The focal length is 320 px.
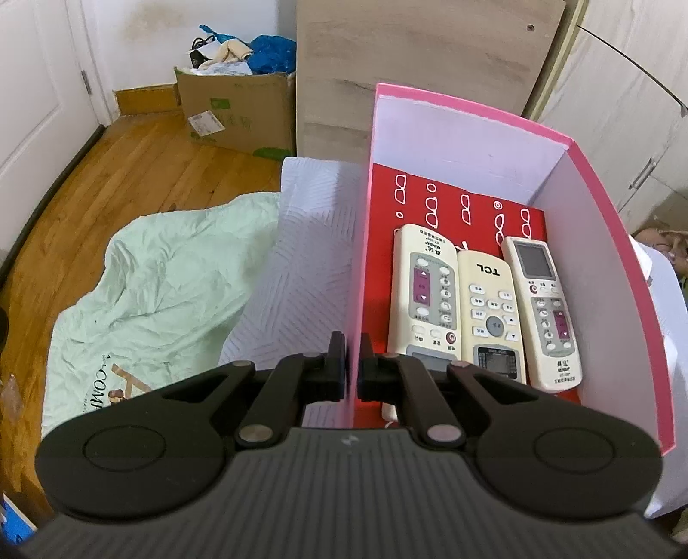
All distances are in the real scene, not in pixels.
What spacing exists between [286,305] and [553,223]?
27.2 cm

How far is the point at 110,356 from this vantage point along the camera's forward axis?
19.12 inches

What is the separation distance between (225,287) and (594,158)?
0.84m

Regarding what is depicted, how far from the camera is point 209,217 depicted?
27.06 inches

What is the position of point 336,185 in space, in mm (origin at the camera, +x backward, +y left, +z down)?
(-326, 12, -83)

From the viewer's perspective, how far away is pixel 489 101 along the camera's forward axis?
1.702 feet

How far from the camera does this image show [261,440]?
5.6cm

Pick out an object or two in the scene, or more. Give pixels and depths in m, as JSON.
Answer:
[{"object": "cardboard carton", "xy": [241, 112], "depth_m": 0.721}, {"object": "red liner", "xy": [430, 202], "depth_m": 0.287}]

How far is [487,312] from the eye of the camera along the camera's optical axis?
0.22 m

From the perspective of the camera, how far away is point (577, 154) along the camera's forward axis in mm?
238

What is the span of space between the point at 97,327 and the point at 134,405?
0.64m

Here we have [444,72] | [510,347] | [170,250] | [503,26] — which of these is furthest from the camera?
[170,250]

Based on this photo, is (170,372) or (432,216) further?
(170,372)

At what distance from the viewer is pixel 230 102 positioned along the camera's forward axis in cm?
70.0

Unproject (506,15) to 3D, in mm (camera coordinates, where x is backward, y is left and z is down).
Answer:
(-366, -266, -422)

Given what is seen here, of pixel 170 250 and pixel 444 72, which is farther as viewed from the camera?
pixel 170 250

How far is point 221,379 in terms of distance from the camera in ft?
0.28

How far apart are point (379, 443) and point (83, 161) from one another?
1328mm
